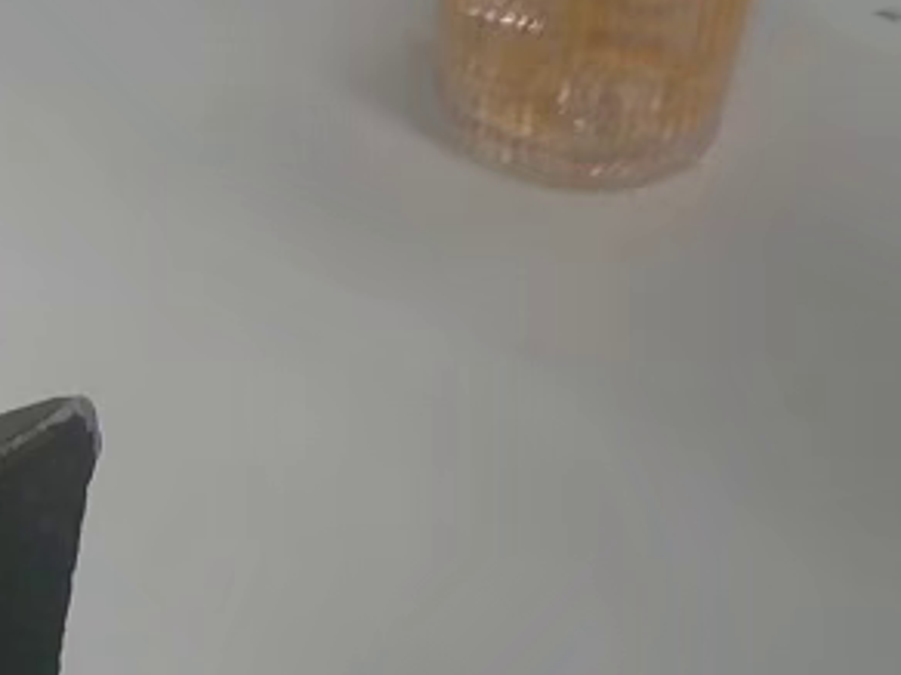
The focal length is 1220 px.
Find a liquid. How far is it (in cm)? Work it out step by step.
Pixel: (597, 10)
Endpoints: (442, 18), (745, 18)
Apparent span = 745 − 442 = 303 px
Physical span ≈ 6.3 cm
Depth = focal length × physical span / apparent span = 1220 × 6.3 / 303 = 25.4 cm
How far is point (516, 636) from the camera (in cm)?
18.8
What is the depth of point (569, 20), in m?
0.24
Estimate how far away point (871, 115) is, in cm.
27.3
